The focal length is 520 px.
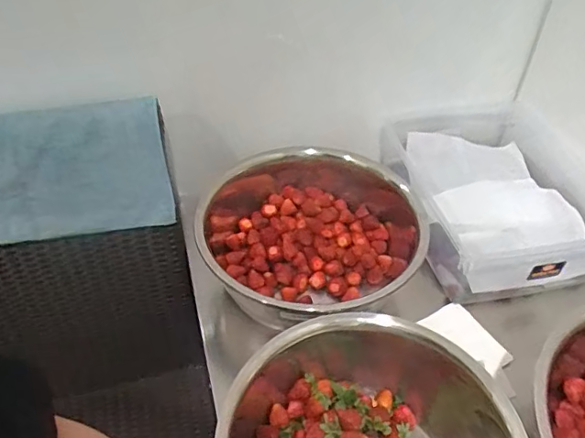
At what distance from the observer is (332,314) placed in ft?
2.038

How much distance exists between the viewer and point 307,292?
2.562ft

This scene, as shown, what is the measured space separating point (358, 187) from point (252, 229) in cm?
18.5

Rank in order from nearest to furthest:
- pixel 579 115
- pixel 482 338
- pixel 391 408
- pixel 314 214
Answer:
pixel 391 408 < pixel 482 338 < pixel 314 214 < pixel 579 115

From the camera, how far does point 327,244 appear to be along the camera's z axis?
0.826m

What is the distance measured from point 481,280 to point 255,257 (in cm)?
34.2

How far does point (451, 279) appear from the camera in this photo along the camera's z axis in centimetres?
78.4

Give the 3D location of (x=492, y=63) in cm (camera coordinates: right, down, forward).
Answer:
(35.1, -27.2, 90.3)

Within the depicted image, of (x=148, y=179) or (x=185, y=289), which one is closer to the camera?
(x=148, y=179)

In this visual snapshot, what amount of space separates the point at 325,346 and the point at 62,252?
1.392ft

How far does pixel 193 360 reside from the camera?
996 mm

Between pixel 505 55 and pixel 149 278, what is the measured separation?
2.375 feet

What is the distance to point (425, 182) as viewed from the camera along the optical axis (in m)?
0.865

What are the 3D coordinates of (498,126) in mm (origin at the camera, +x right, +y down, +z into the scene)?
(398, -178, 998)

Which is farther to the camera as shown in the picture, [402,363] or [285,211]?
[285,211]

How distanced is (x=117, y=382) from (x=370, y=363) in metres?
0.558

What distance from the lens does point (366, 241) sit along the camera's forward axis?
820 millimetres

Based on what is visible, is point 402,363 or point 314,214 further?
point 314,214

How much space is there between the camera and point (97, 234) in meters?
0.766

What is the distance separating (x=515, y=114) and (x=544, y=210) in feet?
0.758

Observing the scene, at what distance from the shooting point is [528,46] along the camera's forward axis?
2.958 feet

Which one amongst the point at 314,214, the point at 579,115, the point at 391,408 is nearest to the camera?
the point at 391,408

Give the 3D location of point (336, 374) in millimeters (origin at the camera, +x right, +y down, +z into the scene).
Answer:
(59, 206, 683)
